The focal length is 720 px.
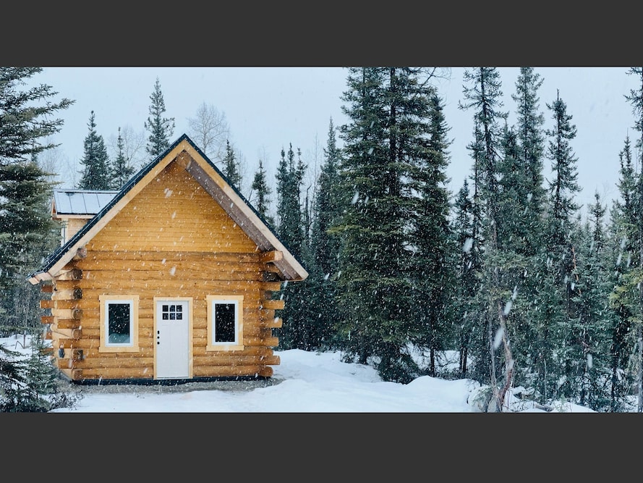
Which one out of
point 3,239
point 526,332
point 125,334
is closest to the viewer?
point 3,239

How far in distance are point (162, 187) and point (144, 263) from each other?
1798mm

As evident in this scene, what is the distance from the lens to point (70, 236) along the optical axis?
66.4 feet

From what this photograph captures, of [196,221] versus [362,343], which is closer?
[196,221]

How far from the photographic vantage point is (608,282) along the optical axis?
2342 cm

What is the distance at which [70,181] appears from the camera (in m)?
37.3

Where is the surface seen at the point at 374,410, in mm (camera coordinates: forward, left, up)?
(13423, -994, -3180)

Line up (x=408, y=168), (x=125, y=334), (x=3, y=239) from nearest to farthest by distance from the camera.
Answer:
(x=3, y=239) < (x=125, y=334) < (x=408, y=168)

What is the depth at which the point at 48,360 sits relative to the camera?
15.4 meters

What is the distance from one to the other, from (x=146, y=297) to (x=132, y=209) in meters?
2.04

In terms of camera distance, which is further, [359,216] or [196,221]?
[359,216]

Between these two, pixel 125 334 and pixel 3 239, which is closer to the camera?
pixel 3 239

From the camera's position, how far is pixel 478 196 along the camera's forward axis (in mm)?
21237

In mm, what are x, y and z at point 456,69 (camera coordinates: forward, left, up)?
(21147, -3997, 5112)

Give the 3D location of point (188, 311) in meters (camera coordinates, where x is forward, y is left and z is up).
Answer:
(16.92, 3.13, -1.63)

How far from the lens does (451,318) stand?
75.1ft

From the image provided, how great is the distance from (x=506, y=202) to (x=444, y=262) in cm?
268

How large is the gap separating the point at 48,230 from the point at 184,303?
11.3 ft

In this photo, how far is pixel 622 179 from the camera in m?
21.7

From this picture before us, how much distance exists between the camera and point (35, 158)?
17.7 m

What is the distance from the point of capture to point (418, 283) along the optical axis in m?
21.6

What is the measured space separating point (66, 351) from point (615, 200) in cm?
1865

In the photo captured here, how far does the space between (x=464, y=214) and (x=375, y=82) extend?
20.8 ft
